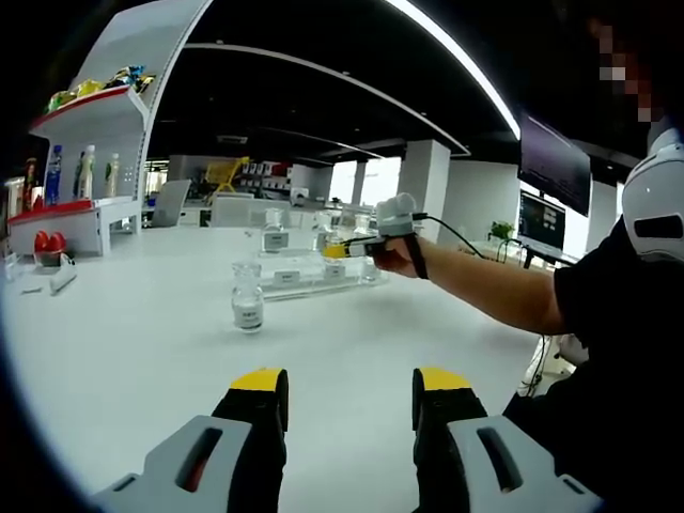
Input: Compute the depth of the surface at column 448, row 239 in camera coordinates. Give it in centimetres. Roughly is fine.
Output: 493 centimetres.
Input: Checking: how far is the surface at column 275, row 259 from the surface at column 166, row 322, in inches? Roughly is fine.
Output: About 9 inches apart.
